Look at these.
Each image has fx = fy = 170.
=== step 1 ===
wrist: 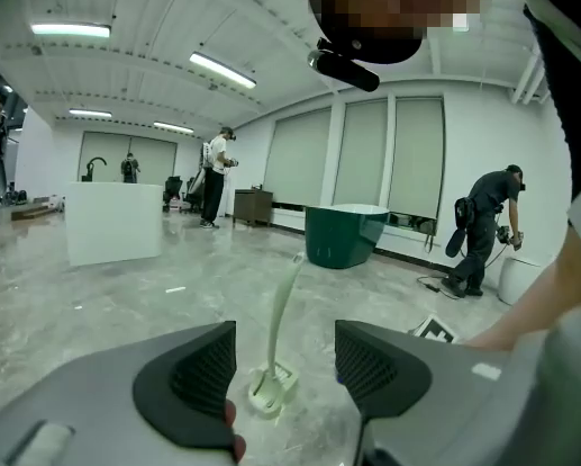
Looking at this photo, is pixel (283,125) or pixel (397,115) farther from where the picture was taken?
pixel (283,125)
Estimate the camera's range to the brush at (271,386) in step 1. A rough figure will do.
approx. 0.3 m
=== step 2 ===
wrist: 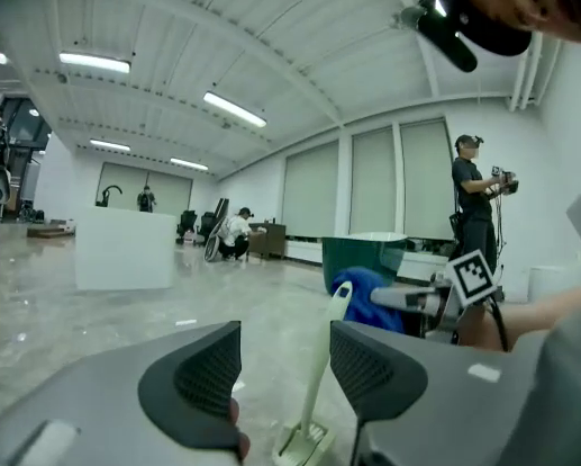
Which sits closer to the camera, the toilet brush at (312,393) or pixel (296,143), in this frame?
the toilet brush at (312,393)
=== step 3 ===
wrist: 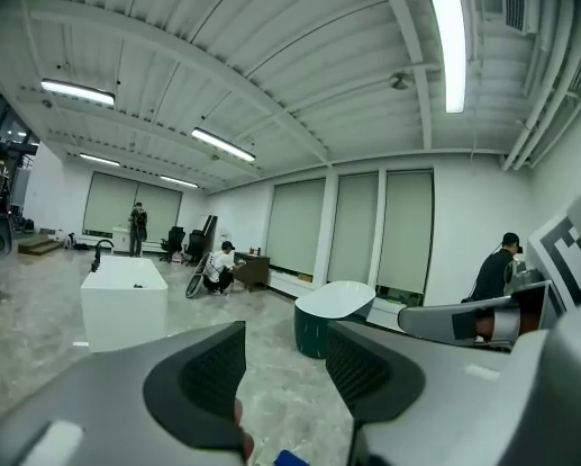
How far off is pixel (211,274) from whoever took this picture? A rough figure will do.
approx. 2.7 m
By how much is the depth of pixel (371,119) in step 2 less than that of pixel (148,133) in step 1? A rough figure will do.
1.7 m
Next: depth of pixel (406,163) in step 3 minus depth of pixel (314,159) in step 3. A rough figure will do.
approx. -0.9 m
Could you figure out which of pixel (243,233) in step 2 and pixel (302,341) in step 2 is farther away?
pixel (243,233) in step 2
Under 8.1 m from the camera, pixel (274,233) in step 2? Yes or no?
yes
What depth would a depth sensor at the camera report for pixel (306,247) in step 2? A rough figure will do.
approx. 3.3 m
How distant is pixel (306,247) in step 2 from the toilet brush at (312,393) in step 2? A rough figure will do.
approx. 3.1 m
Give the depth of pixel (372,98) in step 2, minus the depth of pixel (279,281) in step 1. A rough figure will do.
1.1 m
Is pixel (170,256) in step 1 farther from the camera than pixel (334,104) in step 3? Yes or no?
no
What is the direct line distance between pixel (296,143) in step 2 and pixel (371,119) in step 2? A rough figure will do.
approx. 1.8 m
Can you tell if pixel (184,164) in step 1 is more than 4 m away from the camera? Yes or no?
yes
